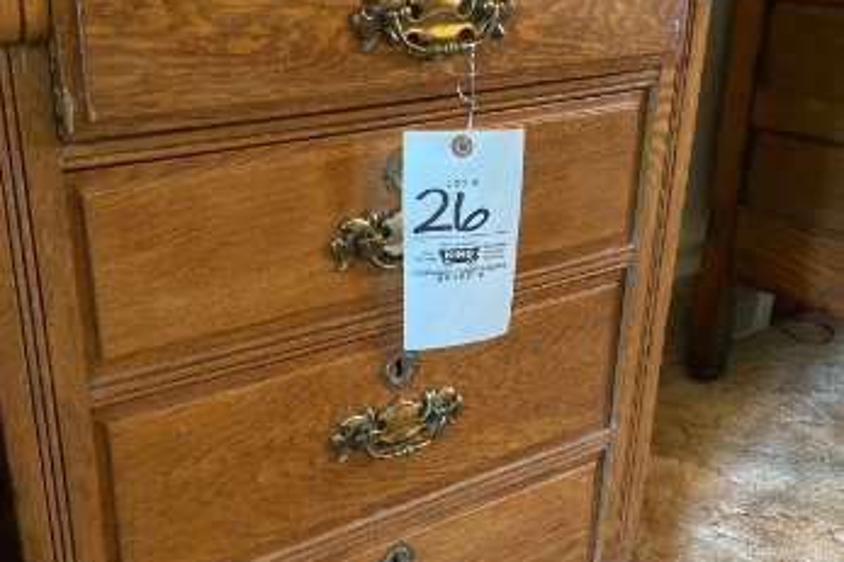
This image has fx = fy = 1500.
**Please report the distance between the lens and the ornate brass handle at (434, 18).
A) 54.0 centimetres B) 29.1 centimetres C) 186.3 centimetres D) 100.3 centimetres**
D

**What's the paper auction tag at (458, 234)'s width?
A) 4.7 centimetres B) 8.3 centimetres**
B

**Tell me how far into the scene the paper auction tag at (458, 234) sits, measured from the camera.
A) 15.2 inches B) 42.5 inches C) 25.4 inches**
B

